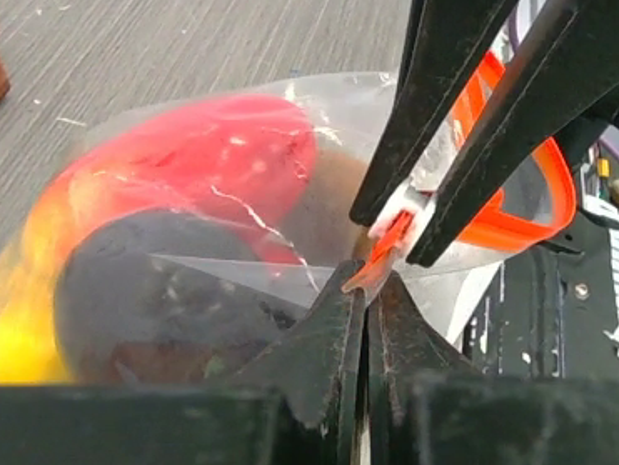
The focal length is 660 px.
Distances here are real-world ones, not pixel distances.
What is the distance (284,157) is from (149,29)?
1.009 ft

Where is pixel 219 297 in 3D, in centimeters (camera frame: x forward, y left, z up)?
(19.9, 2.6, -1.9)

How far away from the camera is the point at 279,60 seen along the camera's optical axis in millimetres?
497

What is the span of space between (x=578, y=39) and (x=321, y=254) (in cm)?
11.8

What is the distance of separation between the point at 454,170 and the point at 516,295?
1.033ft

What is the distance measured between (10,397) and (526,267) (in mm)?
431

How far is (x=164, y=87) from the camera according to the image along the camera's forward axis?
44.8 cm

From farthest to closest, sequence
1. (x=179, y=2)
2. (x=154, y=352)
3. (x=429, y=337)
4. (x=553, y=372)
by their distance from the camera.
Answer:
(x=179, y=2)
(x=553, y=372)
(x=154, y=352)
(x=429, y=337)

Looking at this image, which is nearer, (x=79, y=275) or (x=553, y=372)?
(x=79, y=275)

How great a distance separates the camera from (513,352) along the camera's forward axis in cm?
39.3

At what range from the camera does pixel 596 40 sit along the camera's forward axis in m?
0.100

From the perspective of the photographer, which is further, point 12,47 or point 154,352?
point 12,47

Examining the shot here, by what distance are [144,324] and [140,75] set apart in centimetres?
28.8

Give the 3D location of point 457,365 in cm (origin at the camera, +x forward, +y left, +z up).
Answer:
(8.7, -2.0, -1.8)

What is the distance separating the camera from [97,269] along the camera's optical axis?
0.209m

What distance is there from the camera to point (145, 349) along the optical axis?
199mm

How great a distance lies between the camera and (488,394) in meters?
0.034

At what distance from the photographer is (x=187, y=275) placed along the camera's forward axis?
0.204 meters

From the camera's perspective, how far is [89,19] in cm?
46.9

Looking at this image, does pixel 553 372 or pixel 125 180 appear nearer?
pixel 125 180

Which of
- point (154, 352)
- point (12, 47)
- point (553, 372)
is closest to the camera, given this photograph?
point (154, 352)

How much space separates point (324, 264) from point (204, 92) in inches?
11.18

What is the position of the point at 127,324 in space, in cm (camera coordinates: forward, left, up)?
(20.3, 5.4, -2.7)
